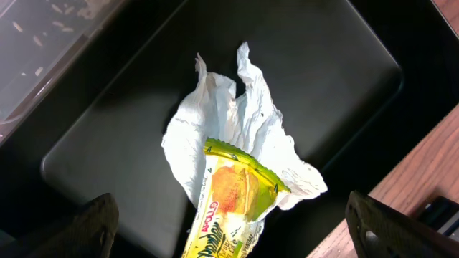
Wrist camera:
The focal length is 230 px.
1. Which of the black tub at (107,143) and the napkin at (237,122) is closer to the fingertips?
The napkin.
